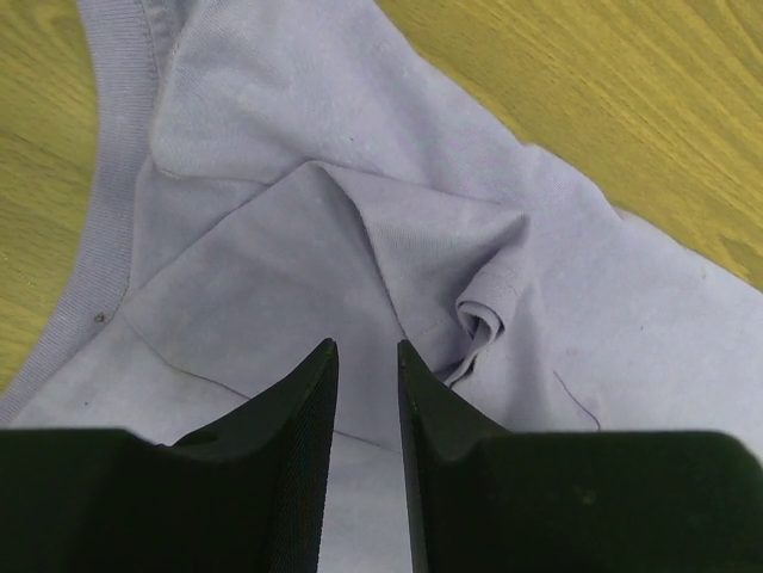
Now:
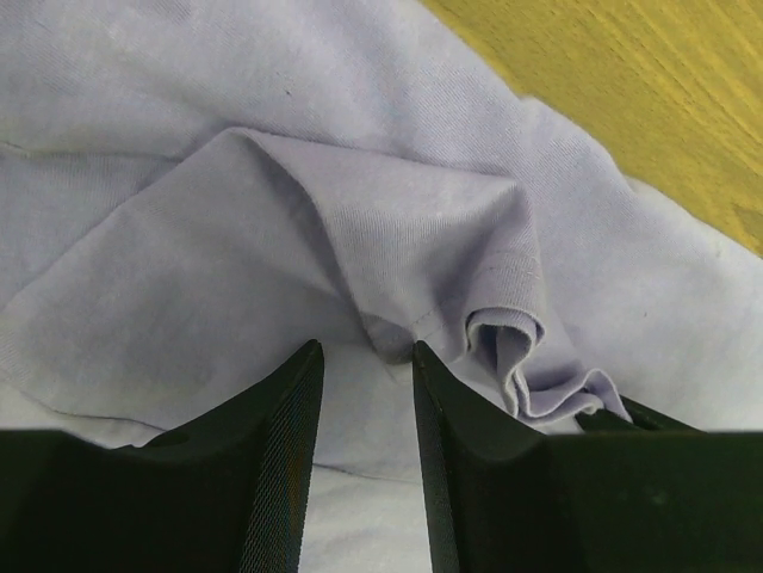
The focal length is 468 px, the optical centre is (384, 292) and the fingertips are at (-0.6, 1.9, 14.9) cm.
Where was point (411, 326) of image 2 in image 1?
[435, 320]
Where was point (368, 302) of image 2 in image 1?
[402, 299]
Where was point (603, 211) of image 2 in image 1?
[597, 236]
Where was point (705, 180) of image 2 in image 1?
[691, 214]
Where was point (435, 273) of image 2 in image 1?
[455, 280]
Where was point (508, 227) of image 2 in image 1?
[509, 245]
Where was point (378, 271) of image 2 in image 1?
[409, 275]
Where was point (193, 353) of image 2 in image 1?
[268, 331]
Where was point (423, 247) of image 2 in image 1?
[445, 258]
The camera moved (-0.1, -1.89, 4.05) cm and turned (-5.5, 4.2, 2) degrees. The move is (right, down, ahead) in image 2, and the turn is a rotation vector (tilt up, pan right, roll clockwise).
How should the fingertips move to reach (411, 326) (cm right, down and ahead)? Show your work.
Same point in image 1: (435, 320)
Lens distortion: small
Without the rotation = (435, 320) rotated by (5.5, -4.2, -2) degrees = (401, 274)
Disparity in y = 274 - 326 = -52 px
Pixels from centre = 274 - 292 = -18 px
Depth = (focal length * move down - pixels from centre * move ahead) / disparity = (468 * (-1.89) - (-18) * 4.05) / (-52) = (-884.52 - (-72.9)) / (-52) = -811.62 / (-52) = 15.6 cm
Right of the camera = (x - centre x) * depth / focal length = (411 - 384) * 15.6 / 468 = 0.9 cm
Down from the camera = (y - centre y) * depth / focal length = (326 - 292) * 15.6 / 468 = 1.1 cm
From the fingertips = (right, down, depth) - fingertips = (0.9, 1.1, 15.6) - (-0.6, 1.9, 14.9) = (1.5, -0.8, 0.7) cm
Would closing now pinch that exact spot? maybe
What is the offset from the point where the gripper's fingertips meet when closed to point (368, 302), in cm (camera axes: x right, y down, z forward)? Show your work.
Same point in image 1: (402, 299)
Lens distortion: small
Without the rotation = (402, 299) rotated by (5.5, -4.2, -2) degrees = (367, 254)
Disparity in y = 254 - 302 = -48 px
Pixels from centre = 254 - 292 = -38 px
Depth = (focal length * move down - pixels from centre * move ahead) / disparity = (468 * (-1.89) - (-38) * 4.05) / (-48) = (-884.52 - (-153.9)) / (-48) = -730.62 / (-48) = 15.2 cm
Right of the camera = (x - centre x) * depth / focal length = (368 - 384) * 15.2 / 468 = -0.5 cm
Down from the camera = (y - centre y) * depth / focal length = (302 - 292) * 15.2 / 468 = 0.3 cm
From the fingertips = (right, down, depth) - fingertips = (-0.5, 0.3, 15.2) - (-0.6, 1.9, 14.9) = (0.1, -1.6, 0.3) cm
Would closing now pinch that exact spot? maybe
